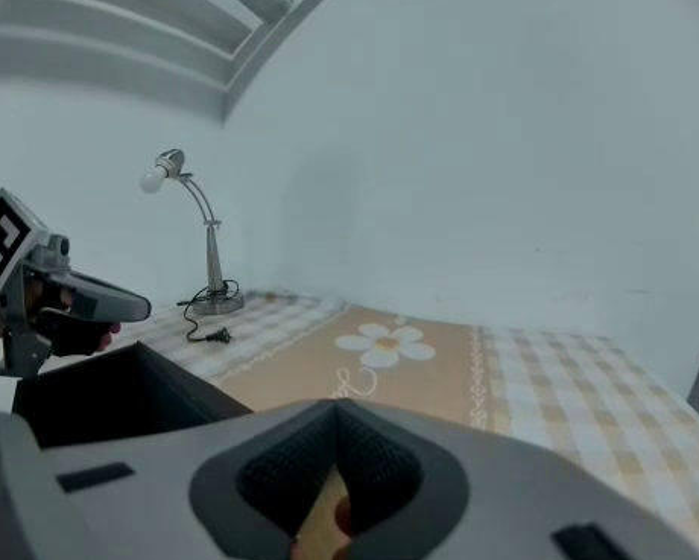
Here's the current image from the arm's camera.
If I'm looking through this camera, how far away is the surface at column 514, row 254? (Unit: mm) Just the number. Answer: 435
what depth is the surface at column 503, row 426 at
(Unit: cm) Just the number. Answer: 19.0
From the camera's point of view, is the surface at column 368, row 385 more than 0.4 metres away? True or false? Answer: false
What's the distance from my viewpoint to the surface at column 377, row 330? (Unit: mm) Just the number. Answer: 458
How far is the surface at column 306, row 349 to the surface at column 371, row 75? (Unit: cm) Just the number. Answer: 69.5
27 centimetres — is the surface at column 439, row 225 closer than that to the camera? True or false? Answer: false
